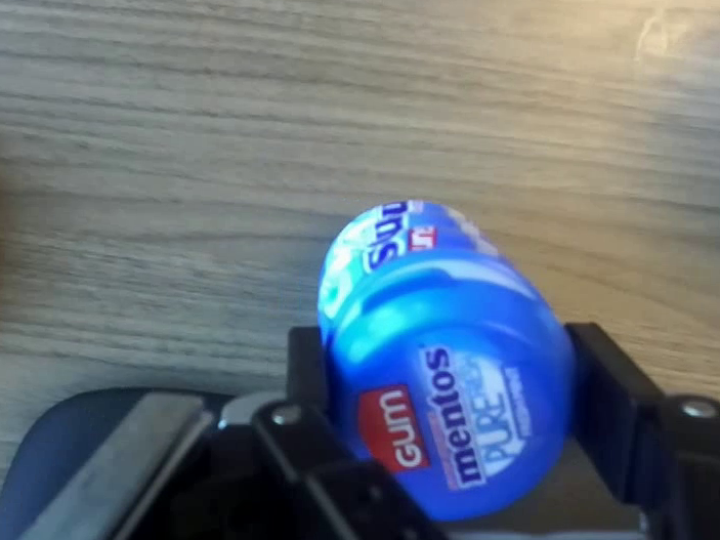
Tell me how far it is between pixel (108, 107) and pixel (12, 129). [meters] About 0.035 m.
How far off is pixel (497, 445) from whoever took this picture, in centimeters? About 14.7 cm.
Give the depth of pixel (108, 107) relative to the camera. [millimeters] About 256 mm.
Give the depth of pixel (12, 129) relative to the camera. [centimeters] About 25.6 cm.
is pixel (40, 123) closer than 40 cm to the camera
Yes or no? Yes.
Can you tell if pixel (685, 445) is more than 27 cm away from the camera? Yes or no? No.
